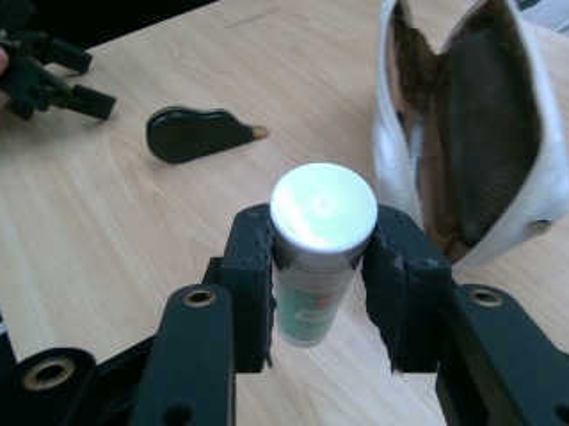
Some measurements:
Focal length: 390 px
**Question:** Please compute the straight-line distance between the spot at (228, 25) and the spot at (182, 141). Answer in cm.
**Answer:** 23.8 cm

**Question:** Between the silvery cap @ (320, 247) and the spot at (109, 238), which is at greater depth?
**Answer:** the spot at (109, 238)

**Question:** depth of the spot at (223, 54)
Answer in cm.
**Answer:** 43.6 cm

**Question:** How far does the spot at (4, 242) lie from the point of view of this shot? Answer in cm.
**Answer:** 29.0 cm

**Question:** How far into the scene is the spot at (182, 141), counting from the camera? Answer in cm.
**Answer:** 31.3 cm

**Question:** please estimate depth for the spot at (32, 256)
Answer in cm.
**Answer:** 28.1 cm

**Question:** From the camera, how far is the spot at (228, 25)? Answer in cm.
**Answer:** 47.5 cm

